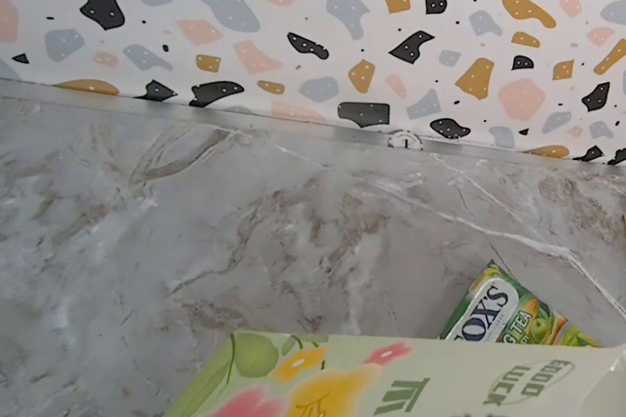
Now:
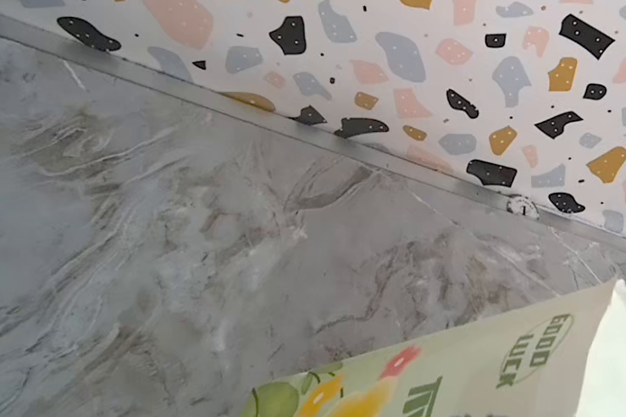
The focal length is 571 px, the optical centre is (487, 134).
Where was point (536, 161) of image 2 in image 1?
[404, 90]
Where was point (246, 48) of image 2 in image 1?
[61, 31]
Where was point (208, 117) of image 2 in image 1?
[37, 109]
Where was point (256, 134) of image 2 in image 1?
[93, 116]
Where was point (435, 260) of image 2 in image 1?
[304, 203]
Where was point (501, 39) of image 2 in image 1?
out of view
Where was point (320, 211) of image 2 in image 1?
[171, 177]
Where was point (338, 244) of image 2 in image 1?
[193, 206]
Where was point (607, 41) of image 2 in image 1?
out of view
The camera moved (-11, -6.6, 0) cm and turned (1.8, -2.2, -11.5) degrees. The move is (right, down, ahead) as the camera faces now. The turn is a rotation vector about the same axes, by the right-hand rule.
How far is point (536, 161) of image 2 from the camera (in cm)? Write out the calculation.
Same point in image 1: (404, 90)
Lens distortion: small
Corrected for the turn = (404, 90) rotated by (-1.8, 2.2, 11.5) degrees = (435, 95)
Shift in x = 435 - 536 = -101 px
Pixels from centre = 435 - 487 = -52 px
Depth = (focal length × move right - pixels from centre × move ahead) / shift = (571 × (-11) - (-52) × 0) / (-101) = (-6281 - 0) / (-101) = -6281 / (-101) = 62.2 cm
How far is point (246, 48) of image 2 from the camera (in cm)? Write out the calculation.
Same point in image 1: (61, 31)
Lens distortion: small
Corrected for the turn = (61, 31) rotated by (-1.8, 2.2, 11.5) degrees = (123, -26)
Shift in x = 123 - 246 = -123 px
Pixels from centre = 123 - 487 = -364 px
Depth = (focal length × move right - pixels from centre × move ahead) / shift = (571 × (-11) - (-364) × 0) / (-123) = (-6281 - 0) / (-123) = -6281 / (-123) = 51.1 cm
